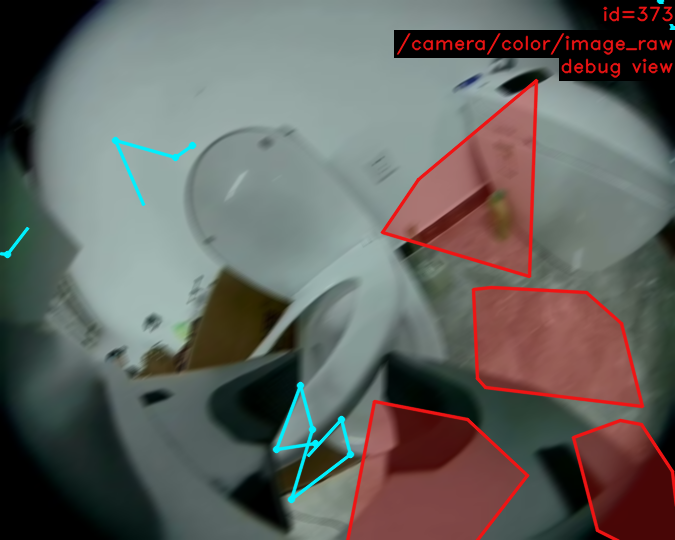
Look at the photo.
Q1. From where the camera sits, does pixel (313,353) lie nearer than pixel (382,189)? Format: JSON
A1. {"estimate": true}

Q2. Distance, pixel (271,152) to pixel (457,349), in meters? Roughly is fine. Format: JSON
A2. {"estimate_m": 0.74}

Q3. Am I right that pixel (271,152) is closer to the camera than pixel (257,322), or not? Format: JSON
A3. {"estimate": true}

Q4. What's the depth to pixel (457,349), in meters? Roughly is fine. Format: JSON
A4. {"estimate_m": 0.44}

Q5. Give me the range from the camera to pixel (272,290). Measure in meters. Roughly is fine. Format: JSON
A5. {"estimate_m": 0.46}

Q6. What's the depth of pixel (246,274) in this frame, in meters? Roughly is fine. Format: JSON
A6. {"estimate_m": 0.41}

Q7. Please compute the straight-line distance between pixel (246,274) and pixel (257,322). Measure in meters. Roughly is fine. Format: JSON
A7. {"estimate_m": 0.17}

